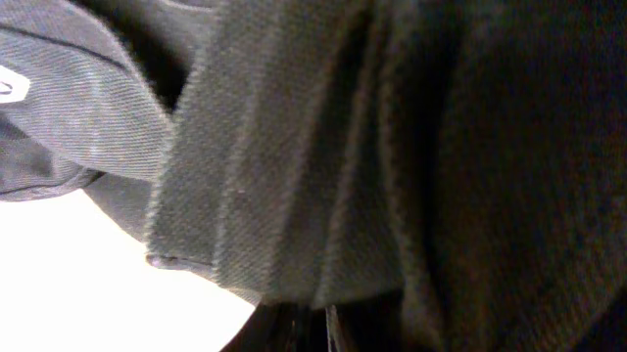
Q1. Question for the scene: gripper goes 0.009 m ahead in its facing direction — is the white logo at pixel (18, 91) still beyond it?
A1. yes

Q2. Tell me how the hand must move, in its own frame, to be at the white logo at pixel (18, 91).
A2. left 8.7 cm, up 5.5 cm, forward 2.3 cm

